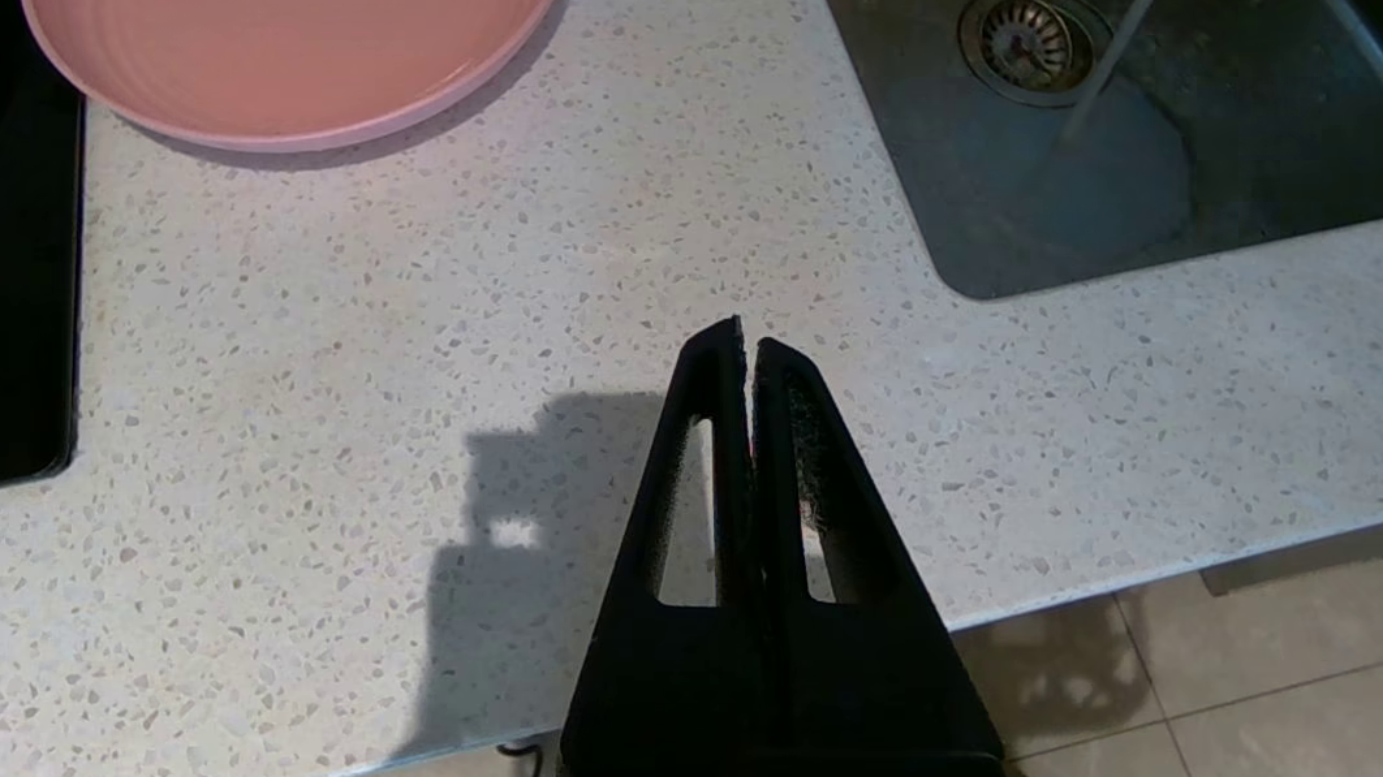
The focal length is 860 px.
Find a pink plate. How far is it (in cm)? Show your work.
Location: (291, 21)
Opposite edges: (31, 32), (531, 32)
Size in the image = 531 - 31 = 500 px
Real size ≈ 17.9 cm
Depth = focal length * real size / size in the image = 860 * 17.9 / 500 = 30.8 cm
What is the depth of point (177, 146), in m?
0.317
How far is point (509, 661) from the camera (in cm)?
25.3
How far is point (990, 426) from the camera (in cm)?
28.3
